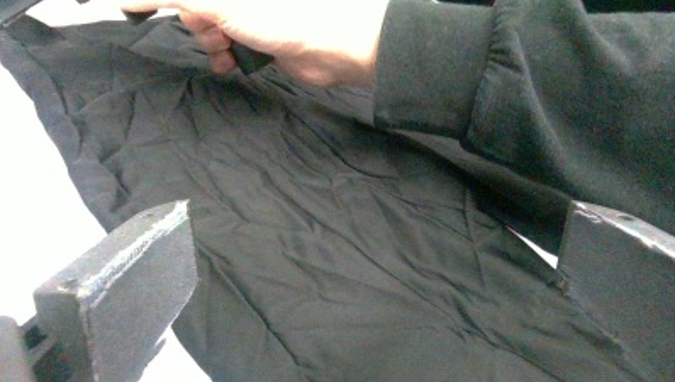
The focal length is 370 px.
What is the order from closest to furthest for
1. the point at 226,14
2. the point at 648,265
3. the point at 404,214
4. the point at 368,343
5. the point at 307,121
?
1. the point at 648,265
2. the point at 368,343
3. the point at 226,14
4. the point at 404,214
5. the point at 307,121

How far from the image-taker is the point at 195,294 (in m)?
0.160

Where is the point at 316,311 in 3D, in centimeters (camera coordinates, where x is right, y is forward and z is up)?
(-1.0, 16.7, -5.4)

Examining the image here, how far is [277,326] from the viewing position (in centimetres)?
15.7

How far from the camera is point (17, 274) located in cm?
15.3

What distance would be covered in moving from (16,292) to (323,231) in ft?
0.435

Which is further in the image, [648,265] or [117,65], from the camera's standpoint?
[117,65]

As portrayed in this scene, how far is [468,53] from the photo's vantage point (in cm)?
17.9

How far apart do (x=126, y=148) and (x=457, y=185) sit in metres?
0.210

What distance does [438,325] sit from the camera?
0.175 metres

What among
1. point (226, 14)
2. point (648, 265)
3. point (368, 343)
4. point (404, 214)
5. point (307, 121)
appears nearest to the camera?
point (648, 265)

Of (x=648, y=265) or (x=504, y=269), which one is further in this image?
(x=504, y=269)

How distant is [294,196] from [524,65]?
138 mm

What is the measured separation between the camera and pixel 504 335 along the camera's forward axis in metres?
0.178

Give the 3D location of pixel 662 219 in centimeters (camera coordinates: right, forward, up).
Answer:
(15.7, 17.4, -1.4)

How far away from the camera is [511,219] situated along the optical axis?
239 mm

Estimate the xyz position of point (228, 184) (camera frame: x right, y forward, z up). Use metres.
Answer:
(-0.063, 0.214, 0.004)

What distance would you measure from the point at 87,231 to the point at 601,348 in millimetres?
257

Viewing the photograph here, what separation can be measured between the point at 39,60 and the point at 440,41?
0.908 ft

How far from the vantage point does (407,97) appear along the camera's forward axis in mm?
191

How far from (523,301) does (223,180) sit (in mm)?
179

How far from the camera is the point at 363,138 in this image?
0.272 metres

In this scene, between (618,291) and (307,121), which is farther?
(307,121)
